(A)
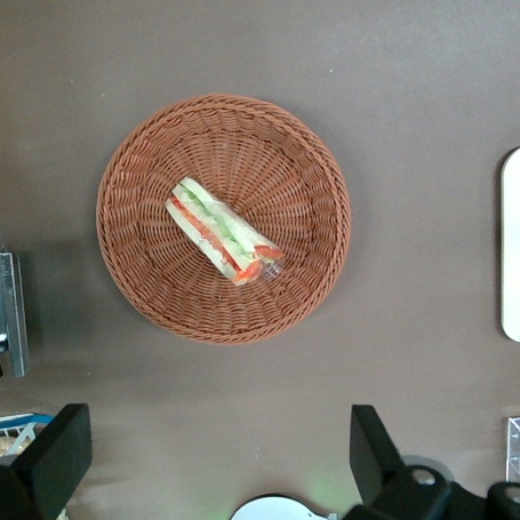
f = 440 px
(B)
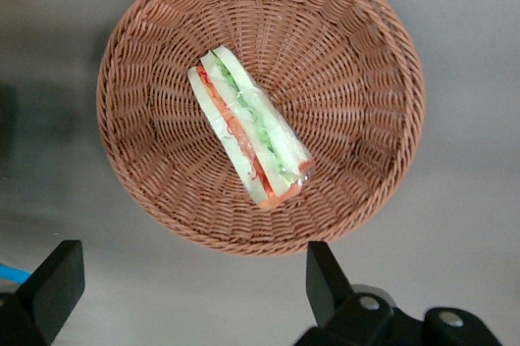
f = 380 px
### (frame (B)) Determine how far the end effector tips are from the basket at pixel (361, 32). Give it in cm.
24.8 cm

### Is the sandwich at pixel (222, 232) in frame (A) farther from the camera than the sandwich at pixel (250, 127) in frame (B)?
Yes

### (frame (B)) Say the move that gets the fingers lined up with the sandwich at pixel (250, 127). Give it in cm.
Right: 3.2 cm and up: 2.5 cm

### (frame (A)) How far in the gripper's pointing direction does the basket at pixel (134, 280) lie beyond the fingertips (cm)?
38.4 cm

